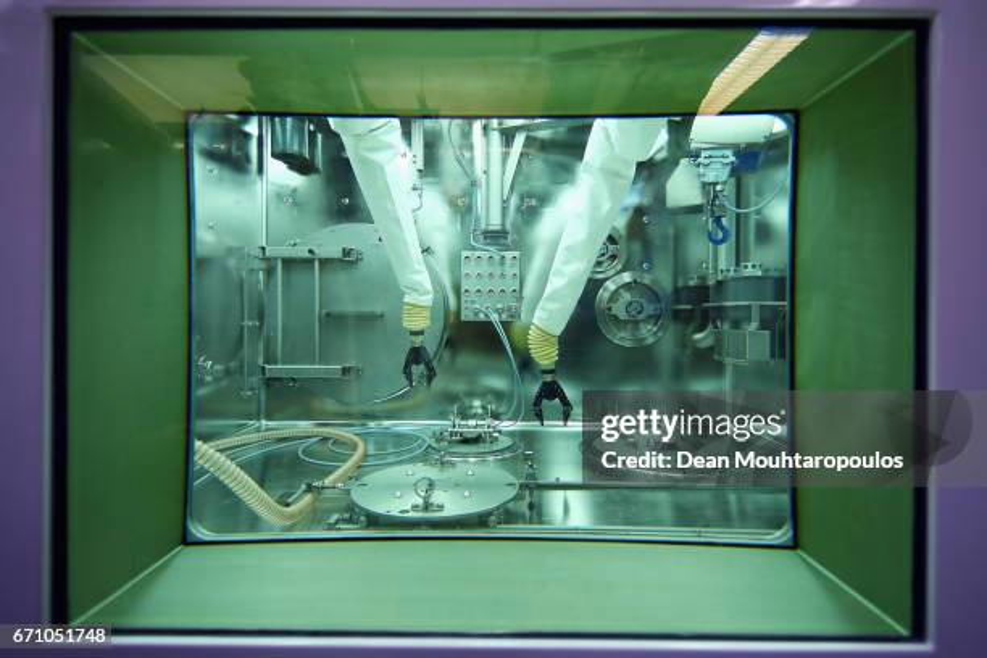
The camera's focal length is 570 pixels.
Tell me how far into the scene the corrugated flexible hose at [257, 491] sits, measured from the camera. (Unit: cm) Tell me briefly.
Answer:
184 centimeters.
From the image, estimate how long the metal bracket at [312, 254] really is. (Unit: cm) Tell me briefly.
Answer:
I'd say 51 centimeters.
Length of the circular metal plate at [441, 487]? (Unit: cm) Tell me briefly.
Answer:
I make the circular metal plate at [441, 487] about 60 centimeters.
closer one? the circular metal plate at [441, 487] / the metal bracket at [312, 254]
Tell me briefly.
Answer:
The circular metal plate, I think.
